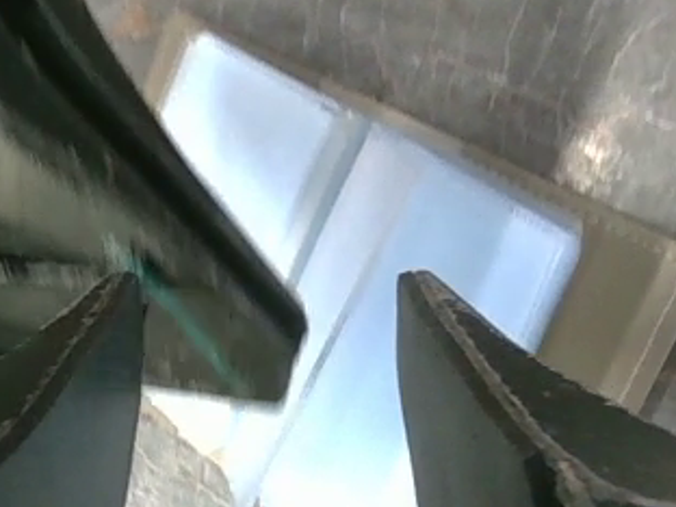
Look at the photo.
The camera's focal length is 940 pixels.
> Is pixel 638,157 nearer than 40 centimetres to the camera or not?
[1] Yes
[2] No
1
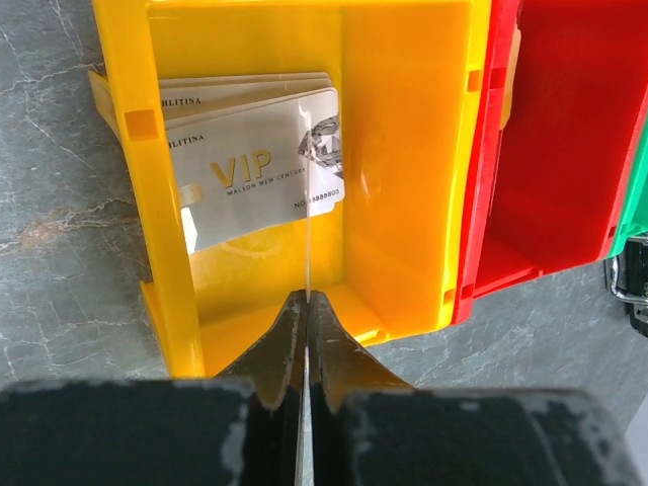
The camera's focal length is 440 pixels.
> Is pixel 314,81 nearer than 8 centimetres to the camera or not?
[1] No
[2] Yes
1
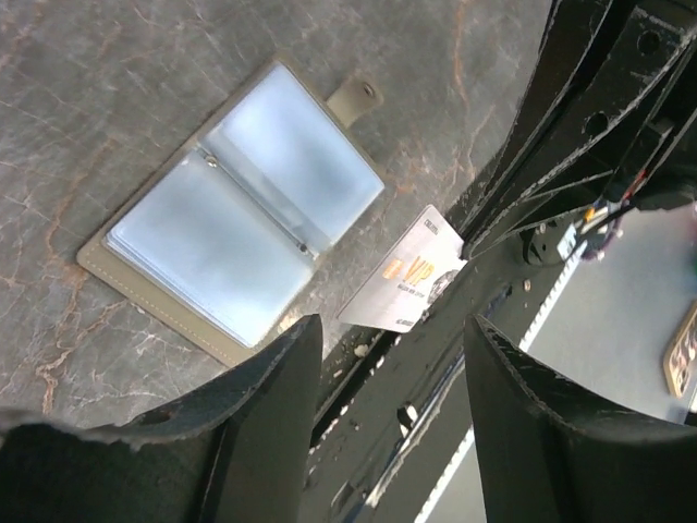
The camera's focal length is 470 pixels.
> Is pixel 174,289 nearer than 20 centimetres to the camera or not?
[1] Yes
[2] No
2
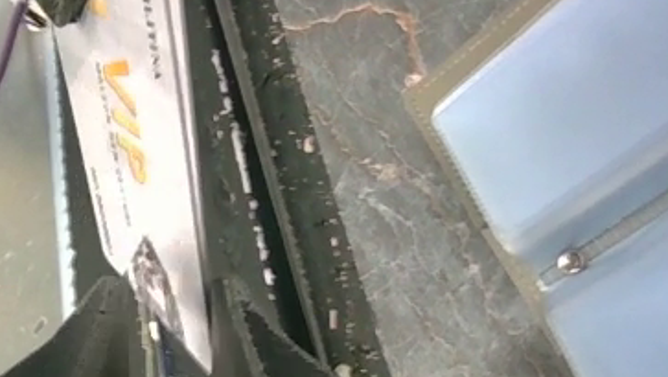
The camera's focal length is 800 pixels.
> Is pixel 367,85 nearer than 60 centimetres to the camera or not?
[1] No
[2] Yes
2
